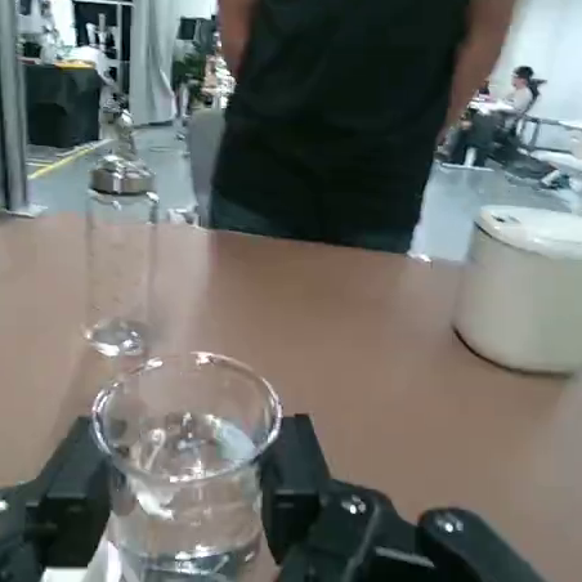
Query: How far is the bottle at <122, 201> located from the white canister at <546, 280>?
Result: 38.0 cm
Query: Longest visible extent of the bottle?
Result: 17.6 cm
Query: How wide is the bottle from the gripper's point of view?
Result: 5.8 cm
Query: How far is the bottle from me, looking through this camera?
Result: 40.4 cm
